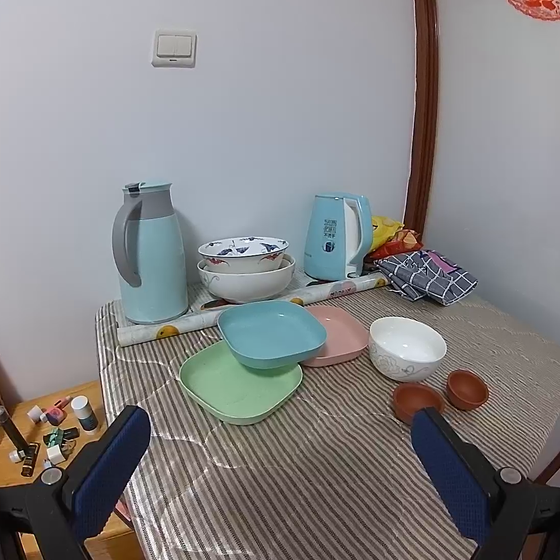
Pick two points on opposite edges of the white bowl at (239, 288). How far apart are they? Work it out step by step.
Physical span ≈ 16.7 cm
Edge pixels: (203, 283), (292, 276)
Apparent span = √((292 − 203)² + (283 − 276)²) = 89 px
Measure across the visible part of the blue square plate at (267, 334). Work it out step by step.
Physical span ≈ 13.9 cm
Edge pixels: (227, 342), (320, 324)
Apparent span = √((320 − 227)² + (342 − 324)²) = 95 px
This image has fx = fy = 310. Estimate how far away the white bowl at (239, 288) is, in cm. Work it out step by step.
Depth = focal length × physical span / apparent span = 310 × 16.7 / 89 = 58.2 cm
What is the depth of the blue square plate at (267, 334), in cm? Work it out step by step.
Depth = focal length × physical span / apparent span = 310 × 13.9 / 95 = 45.4 cm
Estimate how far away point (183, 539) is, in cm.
22.6
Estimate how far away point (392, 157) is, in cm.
84.9
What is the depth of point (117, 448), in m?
0.080
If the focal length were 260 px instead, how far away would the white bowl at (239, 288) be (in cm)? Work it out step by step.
Depth = focal length × physical span / apparent span = 260 × 16.7 / 89 = 48.8 cm
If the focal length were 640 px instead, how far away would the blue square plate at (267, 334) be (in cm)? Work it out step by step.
Depth = focal length × physical span / apparent span = 640 × 13.9 / 95 = 93.6 cm
